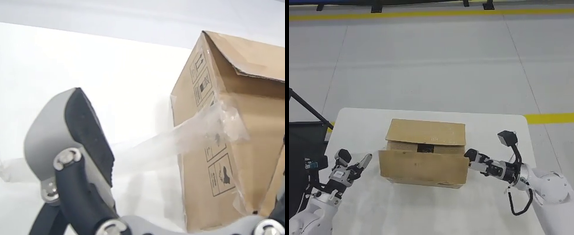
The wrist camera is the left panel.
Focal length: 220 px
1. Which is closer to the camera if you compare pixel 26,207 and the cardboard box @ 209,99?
The cardboard box @ 209,99.
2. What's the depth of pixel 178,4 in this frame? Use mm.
1645 millimeters.
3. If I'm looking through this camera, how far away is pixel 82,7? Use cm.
139.8 centimeters.
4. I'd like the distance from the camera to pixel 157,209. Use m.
0.320 meters.
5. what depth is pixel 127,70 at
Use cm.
43.2 centimeters.
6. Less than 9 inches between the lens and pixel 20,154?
No.
